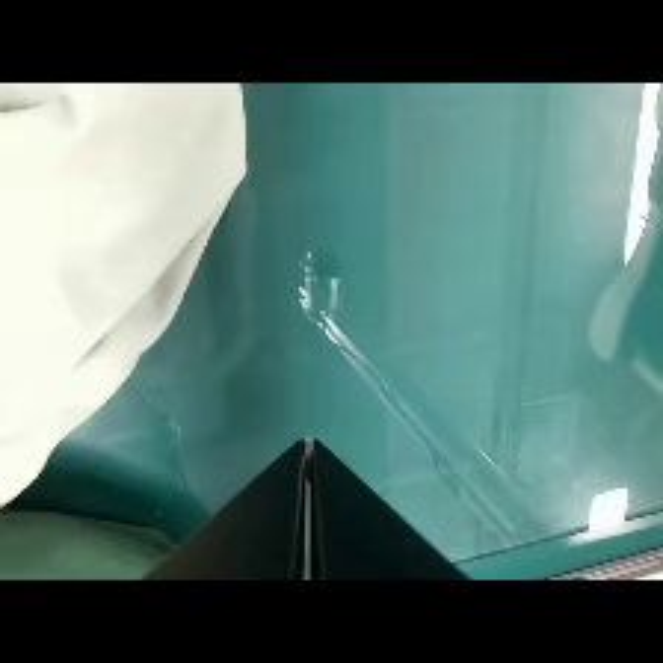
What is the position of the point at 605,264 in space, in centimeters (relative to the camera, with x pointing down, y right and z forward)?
(-3.8, 14.4, 34.6)

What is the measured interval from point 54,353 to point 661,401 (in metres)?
0.314

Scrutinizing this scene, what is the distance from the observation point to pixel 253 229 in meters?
0.298

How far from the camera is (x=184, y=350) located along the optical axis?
0.311 metres

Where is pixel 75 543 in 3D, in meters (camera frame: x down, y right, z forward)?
(0.084, -0.098, 0.298)

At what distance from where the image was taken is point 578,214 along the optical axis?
1.091ft

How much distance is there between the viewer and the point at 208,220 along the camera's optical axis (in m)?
0.272

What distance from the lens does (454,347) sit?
1.127 ft

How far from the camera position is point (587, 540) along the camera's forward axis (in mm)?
415

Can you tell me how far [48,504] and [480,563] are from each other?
0.235 m

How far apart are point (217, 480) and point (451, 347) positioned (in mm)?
129

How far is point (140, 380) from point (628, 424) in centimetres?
26.2

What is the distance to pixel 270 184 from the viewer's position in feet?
0.961

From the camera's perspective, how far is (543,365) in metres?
0.360

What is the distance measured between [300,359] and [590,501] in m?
0.200

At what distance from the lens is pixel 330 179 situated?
298 millimetres

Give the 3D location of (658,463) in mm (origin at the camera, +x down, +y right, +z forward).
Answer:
(69, 199, 406)

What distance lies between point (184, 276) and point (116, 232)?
1.21 inches
